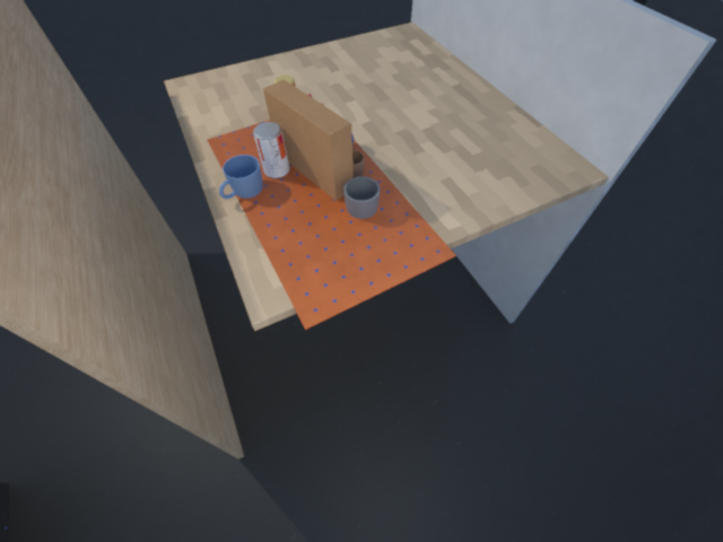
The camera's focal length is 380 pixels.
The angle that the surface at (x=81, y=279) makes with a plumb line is 0°.
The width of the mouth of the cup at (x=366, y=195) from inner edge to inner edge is 73 mm.
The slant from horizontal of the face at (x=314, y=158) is 90°.
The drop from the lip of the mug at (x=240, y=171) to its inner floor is 65 mm.
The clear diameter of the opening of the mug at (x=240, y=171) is 80 mm.
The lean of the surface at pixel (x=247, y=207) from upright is 88°.
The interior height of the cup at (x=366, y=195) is 54 mm.
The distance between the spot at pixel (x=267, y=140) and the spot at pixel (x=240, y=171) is 123 mm.
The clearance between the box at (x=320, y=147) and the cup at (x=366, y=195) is 18 mm.
